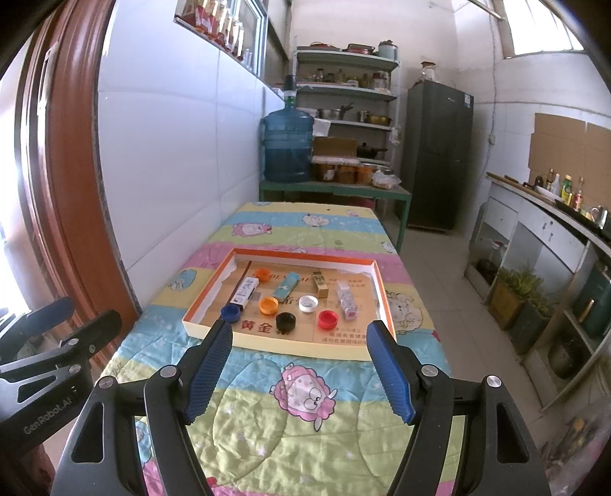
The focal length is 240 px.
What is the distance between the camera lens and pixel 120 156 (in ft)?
0.863

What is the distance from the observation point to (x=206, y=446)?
0.178m

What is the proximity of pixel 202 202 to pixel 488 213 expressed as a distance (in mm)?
1550

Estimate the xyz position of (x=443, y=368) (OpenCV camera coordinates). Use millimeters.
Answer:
(207, 155, 270)

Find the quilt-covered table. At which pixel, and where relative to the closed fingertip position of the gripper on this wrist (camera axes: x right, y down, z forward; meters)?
(313, 416), offset (0.013, 0.138, 0.095)

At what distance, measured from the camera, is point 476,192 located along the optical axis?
1746mm

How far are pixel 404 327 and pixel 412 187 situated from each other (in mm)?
1949

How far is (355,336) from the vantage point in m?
0.332

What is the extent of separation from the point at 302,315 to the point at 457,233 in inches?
95.49

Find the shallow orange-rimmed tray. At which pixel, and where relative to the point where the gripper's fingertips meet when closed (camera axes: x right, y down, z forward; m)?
(383, 302), offset (0.135, 0.033, 0.242)

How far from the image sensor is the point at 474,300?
117.2cm

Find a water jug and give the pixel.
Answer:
[288,147]

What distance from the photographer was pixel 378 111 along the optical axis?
6.542ft

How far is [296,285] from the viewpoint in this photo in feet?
1.423

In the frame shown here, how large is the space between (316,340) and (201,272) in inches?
11.22

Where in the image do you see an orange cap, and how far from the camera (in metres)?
[262, 274], 0.455 metres

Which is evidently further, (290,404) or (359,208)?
(359,208)

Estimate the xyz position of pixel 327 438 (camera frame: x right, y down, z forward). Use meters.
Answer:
(0.029, 0.191, 0.199)

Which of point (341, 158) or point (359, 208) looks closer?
point (359, 208)

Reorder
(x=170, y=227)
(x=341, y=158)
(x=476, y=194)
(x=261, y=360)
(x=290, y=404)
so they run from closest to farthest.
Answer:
(x=290, y=404) < (x=261, y=360) < (x=170, y=227) < (x=341, y=158) < (x=476, y=194)

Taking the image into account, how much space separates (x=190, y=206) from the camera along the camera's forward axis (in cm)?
52.0
